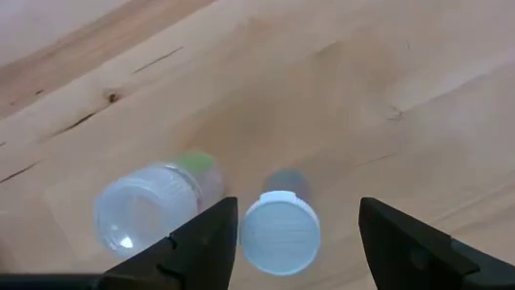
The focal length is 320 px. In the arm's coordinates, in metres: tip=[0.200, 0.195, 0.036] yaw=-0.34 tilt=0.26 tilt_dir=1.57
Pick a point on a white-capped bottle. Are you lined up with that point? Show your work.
White-capped bottle: pixel (280, 235)
Going straight down, the gripper lands at: (304, 213)
Gap right in the image ≈ -0.008 m
Gap up in the image ≈ -0.006 m
Image right, in the arm's axes = (cos(yaw), sin(yaw)) = (cos(-0.34), sin(-0.34)) = (0.943, -0.333)
Image up, in the arm's axes = (-sin(yaw), cos(yaw)) = (0.333, 0.943)
Move = gap right × image right + gap up × image up = -0.008 × (0.943, -0.333) + (-0.006) × (0.333, 0.943) = (-0.010, -0.003) m
Goal = tip + move = (0.200, 0.195) + (-0.010, -0.003) = (0.190, 0.192) m
Length of the move = √((-0.010)² + (-0.003)²) = 0.010 m
Lined up (within 0.02 m)? 0.010 < 0.02, so yes
